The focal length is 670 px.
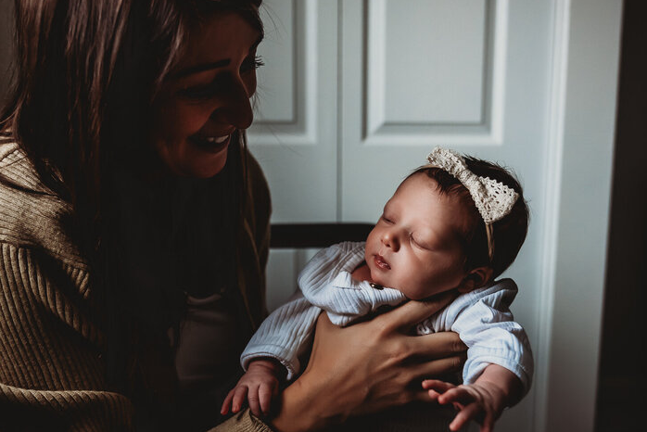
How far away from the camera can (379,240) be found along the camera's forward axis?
1.59ft

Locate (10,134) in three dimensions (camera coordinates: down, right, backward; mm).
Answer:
(-63, -247, -546)

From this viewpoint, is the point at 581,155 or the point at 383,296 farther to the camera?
the point at 581,155

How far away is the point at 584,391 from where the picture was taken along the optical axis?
3.77 ft

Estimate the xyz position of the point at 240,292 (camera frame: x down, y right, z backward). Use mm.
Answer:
(75, -81, -653)

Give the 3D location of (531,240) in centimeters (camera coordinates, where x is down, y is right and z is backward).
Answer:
(4, 34, -110)

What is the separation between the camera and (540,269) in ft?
3.60

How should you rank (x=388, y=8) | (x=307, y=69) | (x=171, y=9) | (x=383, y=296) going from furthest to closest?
1. (x=307, y=69)
2. (x=388, y=8)
3. (x=383, y=296)
4. (x=171, y=9)

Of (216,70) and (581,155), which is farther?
(581,155)

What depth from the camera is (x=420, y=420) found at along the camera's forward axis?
1.83 ft

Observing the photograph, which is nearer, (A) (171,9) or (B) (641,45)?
(A) (171,9)

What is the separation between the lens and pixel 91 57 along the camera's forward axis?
1.47 ft

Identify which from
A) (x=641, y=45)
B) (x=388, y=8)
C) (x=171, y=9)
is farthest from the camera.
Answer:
(x=641, y=45)

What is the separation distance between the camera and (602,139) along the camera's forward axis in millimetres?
970

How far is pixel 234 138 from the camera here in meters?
0.60

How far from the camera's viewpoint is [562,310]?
108 centimetres

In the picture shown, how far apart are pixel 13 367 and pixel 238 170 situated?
25 centimetres

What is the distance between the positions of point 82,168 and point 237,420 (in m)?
0.23

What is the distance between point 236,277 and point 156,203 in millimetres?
134

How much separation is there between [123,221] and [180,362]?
0.18 metres

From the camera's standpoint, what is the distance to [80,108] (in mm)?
464

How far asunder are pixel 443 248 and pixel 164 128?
21 cm

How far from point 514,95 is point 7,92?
67 cm
